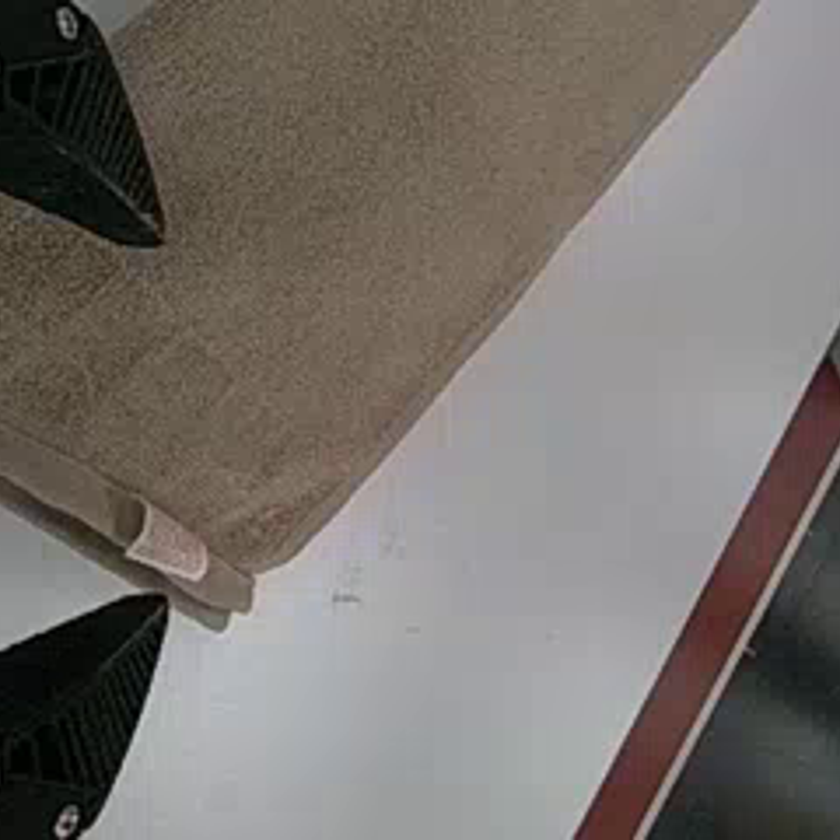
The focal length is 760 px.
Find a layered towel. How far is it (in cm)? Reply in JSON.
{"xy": [173, 393], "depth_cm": 24.6}
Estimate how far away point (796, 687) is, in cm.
348.4
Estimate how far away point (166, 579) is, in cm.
26.0
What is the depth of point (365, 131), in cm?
26.5
